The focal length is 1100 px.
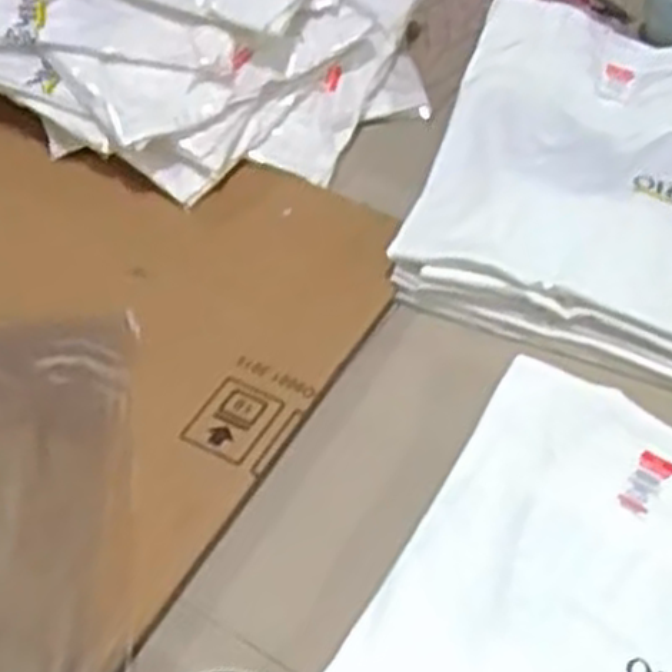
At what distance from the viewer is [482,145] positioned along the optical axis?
3.264 ft

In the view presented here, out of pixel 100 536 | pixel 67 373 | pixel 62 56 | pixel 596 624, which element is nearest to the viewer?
pixel 596 624

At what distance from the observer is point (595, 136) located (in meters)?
0.97

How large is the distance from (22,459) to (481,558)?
1.229 feet

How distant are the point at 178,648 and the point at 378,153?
1.809 feet

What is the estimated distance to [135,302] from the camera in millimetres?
991

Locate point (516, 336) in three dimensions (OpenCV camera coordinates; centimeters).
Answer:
(16.1, 0.1, 96.7)

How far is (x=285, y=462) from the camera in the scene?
2.949ft

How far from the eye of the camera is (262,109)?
1058 millimetres

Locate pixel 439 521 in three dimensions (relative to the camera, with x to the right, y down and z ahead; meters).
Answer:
(0.079, 0.140, 0.822)

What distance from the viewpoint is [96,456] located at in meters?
0.89

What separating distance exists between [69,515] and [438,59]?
65.4 cm

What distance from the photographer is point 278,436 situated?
35.36 inches

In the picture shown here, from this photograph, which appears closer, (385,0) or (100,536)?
(100,536)

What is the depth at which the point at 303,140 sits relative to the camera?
108.8 cm

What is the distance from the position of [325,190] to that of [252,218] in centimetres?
7.5

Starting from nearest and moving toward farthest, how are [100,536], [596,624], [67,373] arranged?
[596,624] < [100,536] < [67,373]

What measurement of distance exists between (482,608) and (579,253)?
31.1cm

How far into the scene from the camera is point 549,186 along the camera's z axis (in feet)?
3.14

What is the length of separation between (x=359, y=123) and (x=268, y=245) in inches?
7.38

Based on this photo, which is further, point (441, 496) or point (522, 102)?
point (522, 102)

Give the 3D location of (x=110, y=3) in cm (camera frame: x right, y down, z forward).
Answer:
(-20.7, -30.8, 104.6)

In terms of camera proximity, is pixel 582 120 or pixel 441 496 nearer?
pixel 441 496
